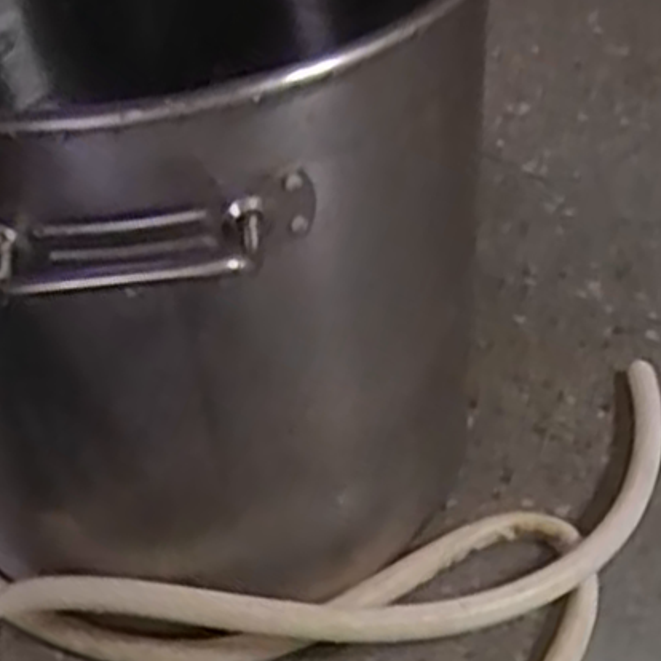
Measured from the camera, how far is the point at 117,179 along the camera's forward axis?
52.2 cm

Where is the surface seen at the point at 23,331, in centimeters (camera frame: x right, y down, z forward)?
(-14.6, 0.1, 55.2)

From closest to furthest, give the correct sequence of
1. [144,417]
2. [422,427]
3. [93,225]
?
1. [93,225]
2. [144,417]
3. [422,427]

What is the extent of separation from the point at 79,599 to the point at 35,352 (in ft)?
0.666

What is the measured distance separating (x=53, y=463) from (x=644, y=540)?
1.326 ft

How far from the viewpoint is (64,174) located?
52.3cm

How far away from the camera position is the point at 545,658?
0.713m

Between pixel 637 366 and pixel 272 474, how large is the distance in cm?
36.9

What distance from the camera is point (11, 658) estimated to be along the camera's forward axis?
754mm

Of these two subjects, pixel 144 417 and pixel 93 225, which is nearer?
pixel 93 225

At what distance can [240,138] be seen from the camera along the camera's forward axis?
501 mm

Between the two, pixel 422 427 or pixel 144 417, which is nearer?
pixel 144 417

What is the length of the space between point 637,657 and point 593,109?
2.219 feet

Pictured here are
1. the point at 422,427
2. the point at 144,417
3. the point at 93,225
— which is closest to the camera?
the point at 93,225

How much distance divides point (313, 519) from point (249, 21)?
348mm

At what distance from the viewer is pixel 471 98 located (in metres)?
0.678

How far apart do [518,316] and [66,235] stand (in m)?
0.531

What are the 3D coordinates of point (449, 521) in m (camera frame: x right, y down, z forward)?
(0.085, 0.137, 0.802)

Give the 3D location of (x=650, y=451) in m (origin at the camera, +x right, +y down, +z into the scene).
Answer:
(0.234, 0.088, 0.812)

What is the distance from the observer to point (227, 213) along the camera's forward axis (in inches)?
20.82

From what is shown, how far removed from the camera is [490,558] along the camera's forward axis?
2.545 feet

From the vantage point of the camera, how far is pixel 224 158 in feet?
1.671
